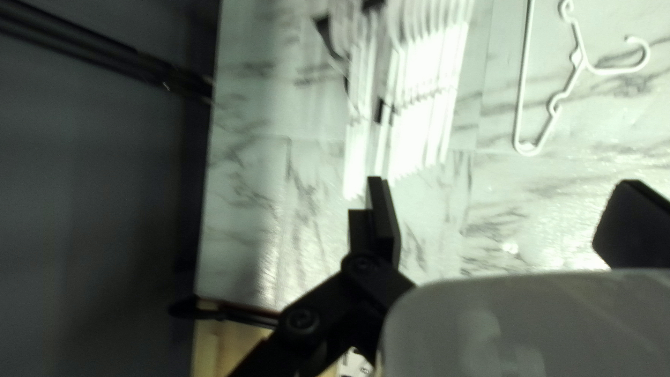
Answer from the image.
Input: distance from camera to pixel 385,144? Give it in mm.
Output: 398 mm
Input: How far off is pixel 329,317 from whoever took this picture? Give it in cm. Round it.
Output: 10 cm
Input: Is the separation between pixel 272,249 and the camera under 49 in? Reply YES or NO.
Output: YES
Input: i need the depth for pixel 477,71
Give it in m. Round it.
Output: 0.60 m
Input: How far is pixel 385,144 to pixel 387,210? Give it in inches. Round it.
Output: 11 in
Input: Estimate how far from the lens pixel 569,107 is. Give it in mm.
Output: 569 mm
